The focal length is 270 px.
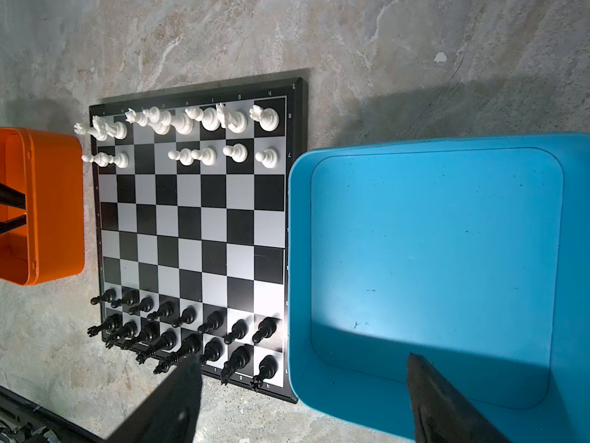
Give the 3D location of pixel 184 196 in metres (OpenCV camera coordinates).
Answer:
(-0.117, -0.025, 0.289)

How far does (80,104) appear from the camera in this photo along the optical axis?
1.197 ft

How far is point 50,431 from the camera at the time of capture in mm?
441

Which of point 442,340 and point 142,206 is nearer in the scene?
point 442,340

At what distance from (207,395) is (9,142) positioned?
18.65 inches

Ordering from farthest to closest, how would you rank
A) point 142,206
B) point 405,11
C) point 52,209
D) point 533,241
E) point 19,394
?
point 19,394 → point 52,209 → point 142,206 → point 405,11 → point 533,241

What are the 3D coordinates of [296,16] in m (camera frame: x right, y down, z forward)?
(0.002, -0.175, 0.242)

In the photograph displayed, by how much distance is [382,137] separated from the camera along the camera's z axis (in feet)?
0.73

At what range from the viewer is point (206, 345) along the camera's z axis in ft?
0.95

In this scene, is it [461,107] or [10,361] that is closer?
[461,107]

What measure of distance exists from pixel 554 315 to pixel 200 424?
37.4 cm

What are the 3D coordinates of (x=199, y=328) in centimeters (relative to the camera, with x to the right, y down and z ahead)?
(-9.3, 9.8, 26.6)

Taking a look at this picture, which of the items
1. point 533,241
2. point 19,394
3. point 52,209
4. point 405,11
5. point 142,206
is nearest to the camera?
point 533,241

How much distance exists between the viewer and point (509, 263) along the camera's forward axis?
0.639 feet

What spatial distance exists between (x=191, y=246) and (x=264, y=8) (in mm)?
233

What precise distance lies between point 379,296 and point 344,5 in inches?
9.28

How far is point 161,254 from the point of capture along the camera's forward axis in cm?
30.9

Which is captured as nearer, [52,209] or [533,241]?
[533,241]

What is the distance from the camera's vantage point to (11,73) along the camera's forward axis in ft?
1.37

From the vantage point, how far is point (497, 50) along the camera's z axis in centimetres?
18.8

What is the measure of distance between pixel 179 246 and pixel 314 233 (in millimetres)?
154

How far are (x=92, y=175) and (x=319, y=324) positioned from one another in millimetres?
351

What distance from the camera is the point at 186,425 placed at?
9.1cm
